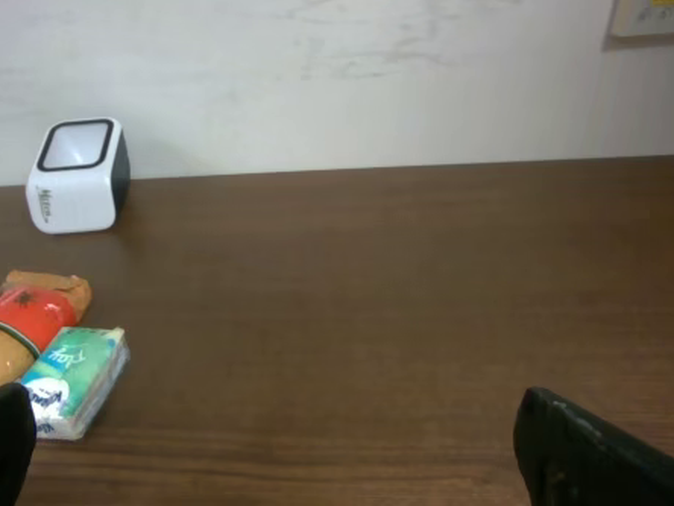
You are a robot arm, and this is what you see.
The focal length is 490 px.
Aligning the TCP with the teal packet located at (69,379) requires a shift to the left.
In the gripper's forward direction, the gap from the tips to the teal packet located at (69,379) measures 16.5 cm.
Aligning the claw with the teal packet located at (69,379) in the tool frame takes 12.7 cm to the left and 13.8 cm down.
